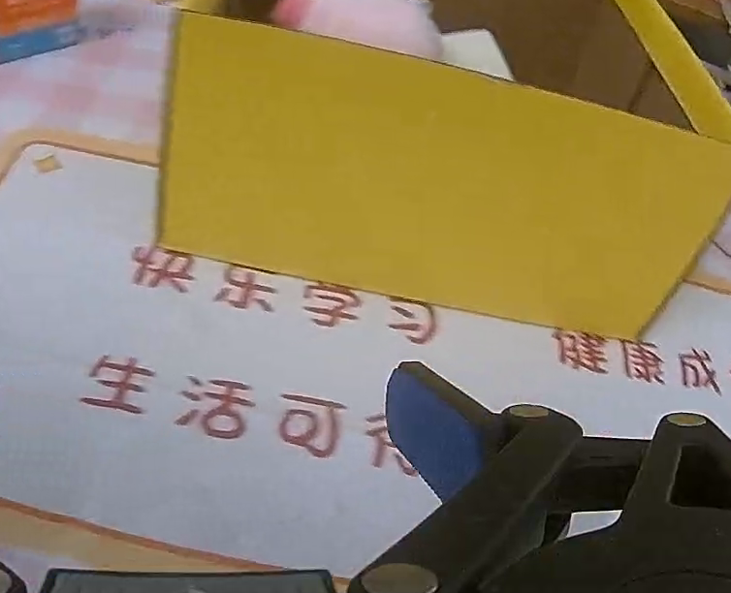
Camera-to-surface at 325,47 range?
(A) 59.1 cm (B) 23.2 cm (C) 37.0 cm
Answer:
B
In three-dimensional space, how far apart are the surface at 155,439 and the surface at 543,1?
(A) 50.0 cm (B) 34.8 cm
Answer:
B
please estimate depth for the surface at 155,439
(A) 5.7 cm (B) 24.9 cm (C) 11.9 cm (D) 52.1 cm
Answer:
B
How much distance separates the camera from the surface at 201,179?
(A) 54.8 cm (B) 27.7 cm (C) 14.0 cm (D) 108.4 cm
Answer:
B
